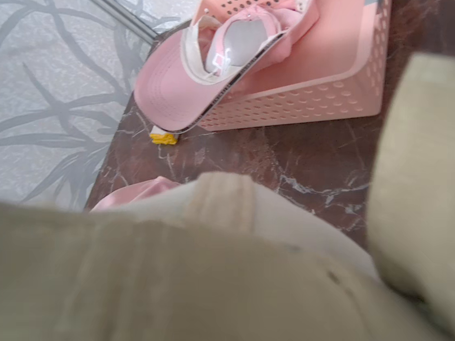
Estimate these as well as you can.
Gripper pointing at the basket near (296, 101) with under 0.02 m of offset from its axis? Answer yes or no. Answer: no
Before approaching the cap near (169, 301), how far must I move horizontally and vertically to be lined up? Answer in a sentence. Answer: Correction is 0.018 m to the left and 0.035 m up.
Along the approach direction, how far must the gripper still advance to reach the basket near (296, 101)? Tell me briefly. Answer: Still 0.207 m.
